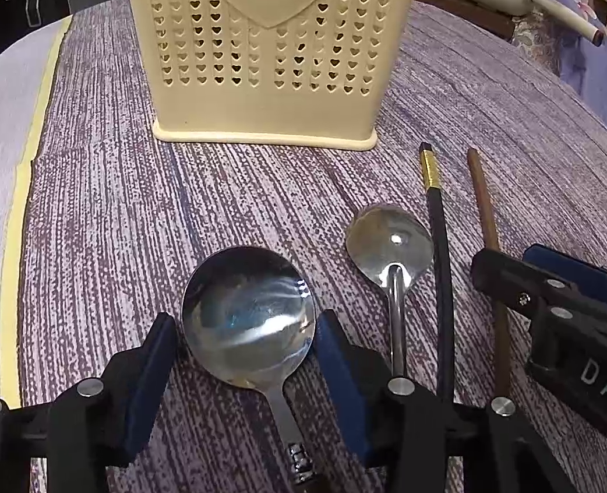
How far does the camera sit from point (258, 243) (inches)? 6.0 in.
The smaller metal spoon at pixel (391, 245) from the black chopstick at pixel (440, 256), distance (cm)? 2.9 cm.
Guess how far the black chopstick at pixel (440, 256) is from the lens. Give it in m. 0.156 m.
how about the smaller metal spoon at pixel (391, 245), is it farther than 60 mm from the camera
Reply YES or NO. YES.
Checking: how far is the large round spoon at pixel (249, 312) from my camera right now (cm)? 11.4 cm.
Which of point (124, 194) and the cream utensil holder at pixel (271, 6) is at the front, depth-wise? The cream utensil holder at pixel (271, 6).
